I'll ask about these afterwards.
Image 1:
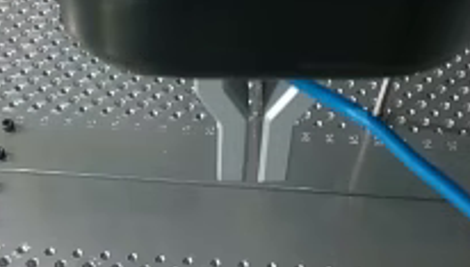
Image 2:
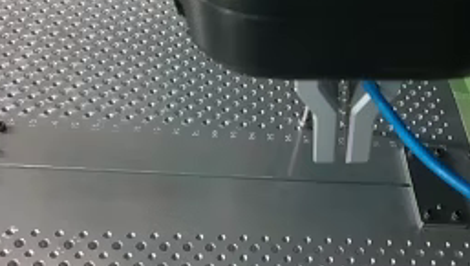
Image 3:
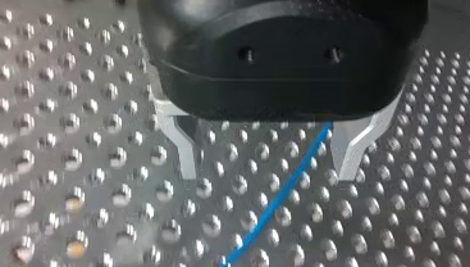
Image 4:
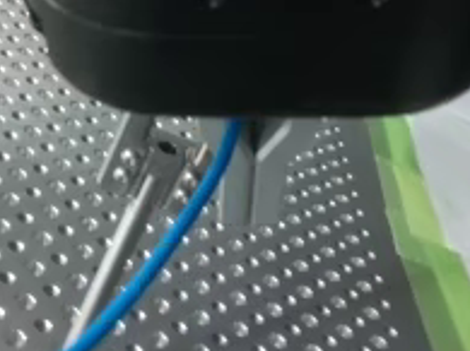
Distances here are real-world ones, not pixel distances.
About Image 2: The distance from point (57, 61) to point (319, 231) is 347 millimetres.
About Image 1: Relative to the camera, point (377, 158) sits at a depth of 569 millimetres.
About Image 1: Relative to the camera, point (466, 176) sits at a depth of 562 millimetres.
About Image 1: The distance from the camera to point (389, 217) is 533 millimetres.
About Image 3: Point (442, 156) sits 273 millimetres from the camera.
